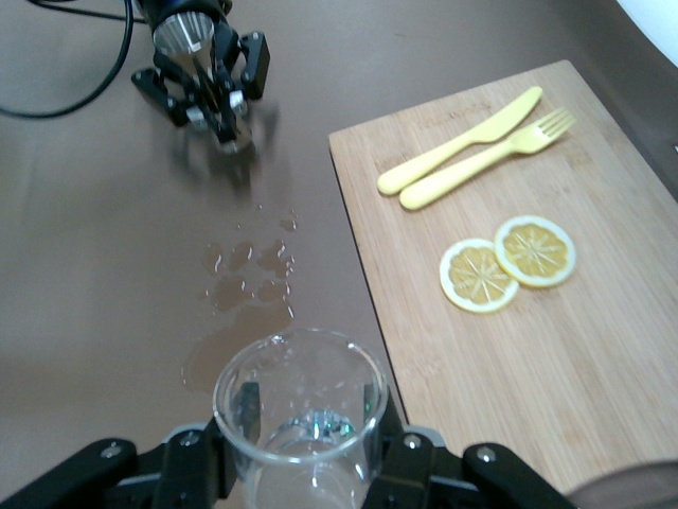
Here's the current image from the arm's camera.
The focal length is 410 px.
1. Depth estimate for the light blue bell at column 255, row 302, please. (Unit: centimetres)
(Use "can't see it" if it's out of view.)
can't see it
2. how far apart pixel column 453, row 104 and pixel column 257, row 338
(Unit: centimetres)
27.6 centimeters
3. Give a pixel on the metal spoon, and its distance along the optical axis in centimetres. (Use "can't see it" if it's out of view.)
can't see it
